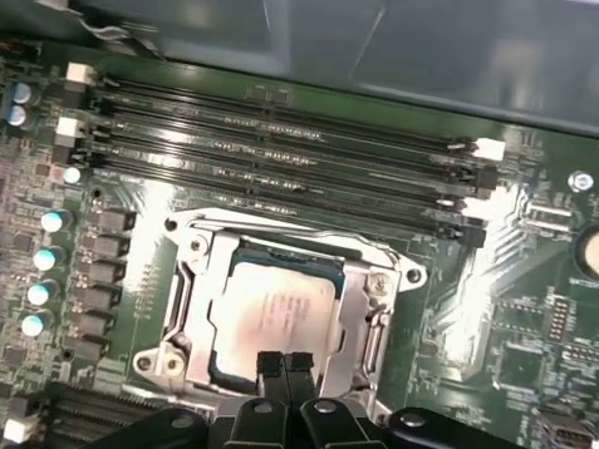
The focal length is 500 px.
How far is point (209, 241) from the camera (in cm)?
18.8
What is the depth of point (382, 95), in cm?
18.6
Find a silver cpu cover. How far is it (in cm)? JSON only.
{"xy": [261, 284], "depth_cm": 18.4}
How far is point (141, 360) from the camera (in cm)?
19.6
